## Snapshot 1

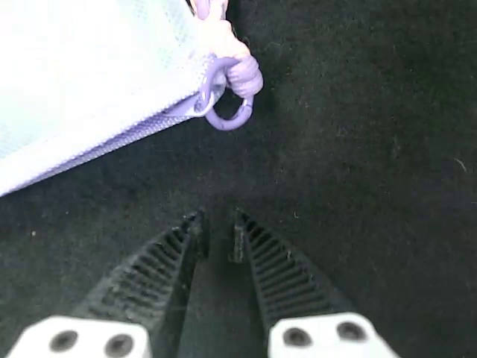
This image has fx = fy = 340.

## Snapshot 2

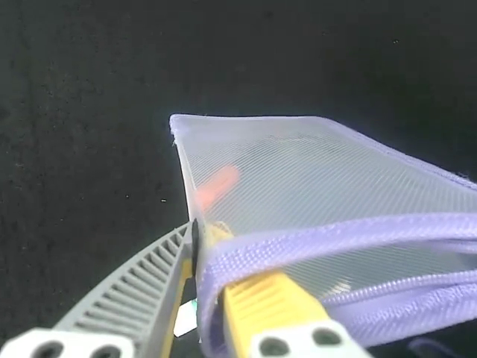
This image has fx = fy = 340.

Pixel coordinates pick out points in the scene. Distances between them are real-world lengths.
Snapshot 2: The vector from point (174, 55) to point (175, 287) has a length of 26.6 cm.
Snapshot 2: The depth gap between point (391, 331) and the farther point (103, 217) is 16.9 cm.
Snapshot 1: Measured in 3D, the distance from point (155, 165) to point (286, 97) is 6.5 cm.
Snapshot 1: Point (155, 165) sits 14.7 cm from the camera.
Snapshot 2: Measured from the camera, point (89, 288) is 29.0 cm away.
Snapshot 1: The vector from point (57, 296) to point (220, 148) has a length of 9.4 cm.
